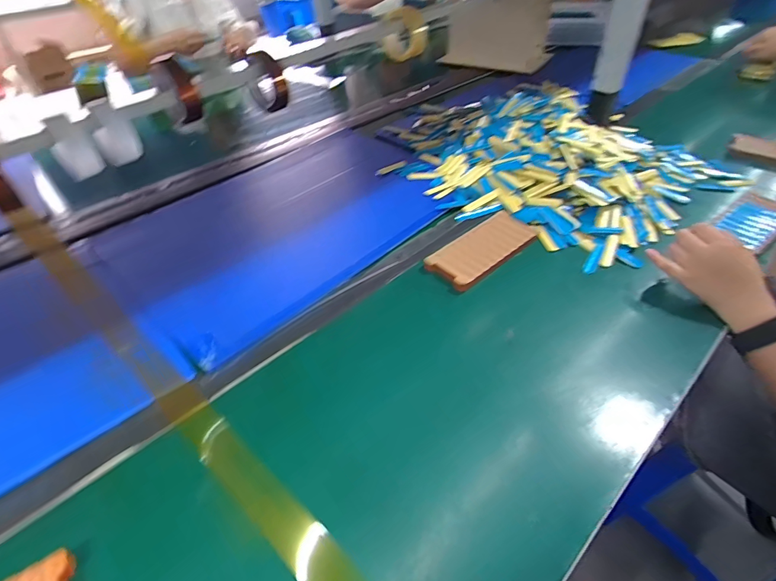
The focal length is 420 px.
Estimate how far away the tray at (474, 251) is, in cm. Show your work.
Edge pixels: (443, 278), (524, 223)
Actual span: about 14.6 cm
Apparent span = sqrt((524 - 443)^2 + (278 - 223)^2) = 98 px
Depth = focal length * actual span / apparent span = 420 * 14.6 / 98 = 62.6 cm
